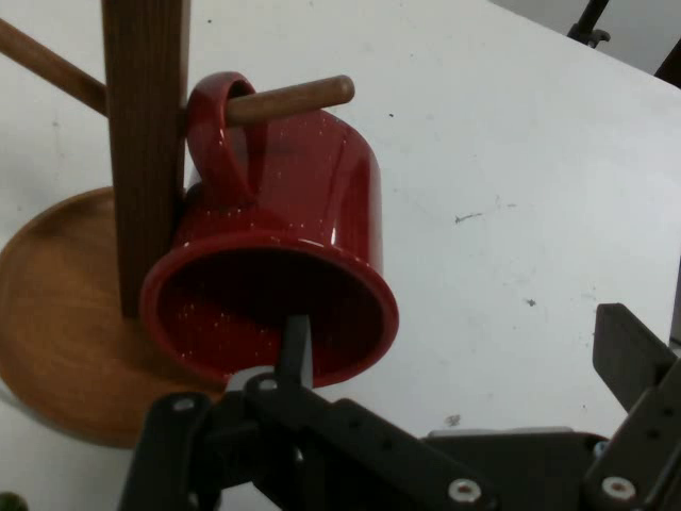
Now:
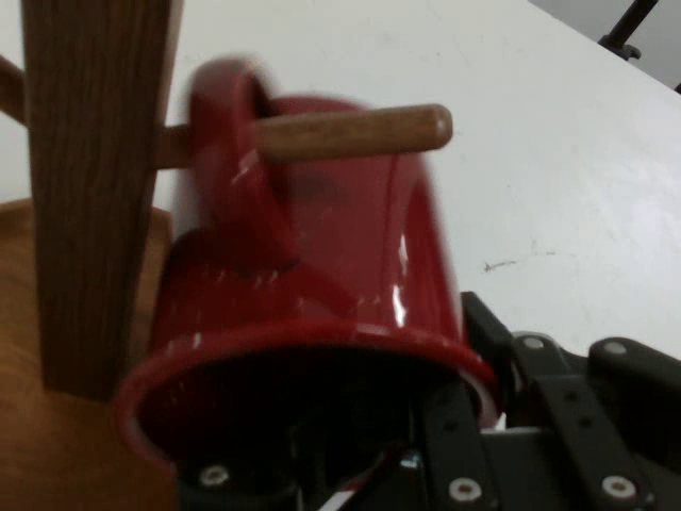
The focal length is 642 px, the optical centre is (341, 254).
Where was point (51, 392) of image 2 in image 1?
[126, 318]
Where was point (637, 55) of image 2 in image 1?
[607, 38]
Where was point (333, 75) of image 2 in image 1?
hidden
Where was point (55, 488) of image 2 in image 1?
[136, 380]
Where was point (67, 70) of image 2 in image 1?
[129, 77]
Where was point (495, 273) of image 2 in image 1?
[463, 223]
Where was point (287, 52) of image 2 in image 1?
[285, 67]
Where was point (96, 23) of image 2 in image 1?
[143, 49]
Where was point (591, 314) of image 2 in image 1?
[546, 250]
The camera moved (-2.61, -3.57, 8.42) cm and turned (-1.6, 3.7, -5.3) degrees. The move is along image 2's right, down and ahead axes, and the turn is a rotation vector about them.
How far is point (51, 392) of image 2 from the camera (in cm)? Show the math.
Same point in image 1: (126, 318)
Lens distortion: small
Without the rotation = (126, 318) rotated by (1.6, -3.7, 5.3) degrees = (75, 279)
Shift in y = 279 − 392 = -113 px
Pixels from centre = 279 − 254 = 25 px
Depth = (focal length × move down − pixels from centre × move ahead) ÷ shift = (642 × (-3.57) − 25 × 8.42) ÷ (-113) = (-2291.94 − 210.5) ÷ (-113) = -2502.44 ÷ (-113) = 22.1 cm
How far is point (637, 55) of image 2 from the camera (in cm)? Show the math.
Same point in image 1: (607, 38)
Lens distortion: small
Without the rotation = (607, 38) rotated by (1.6, -3.7, 5.3) degrees = (581, 47)
Shift in x = 581 − 637 = -56 px
Pixels from centre = 581 − 341 = 240 px
Depth = (focal length × move right − pixels from centre × move ahead) ÷ shift = (642 × (-2.61) − 240 × 8.42) ÷ (-56) = (-1675.62 − 2020.8) ÷ (-56) = -3696.42 ÷ (-56) = 66.0 cm
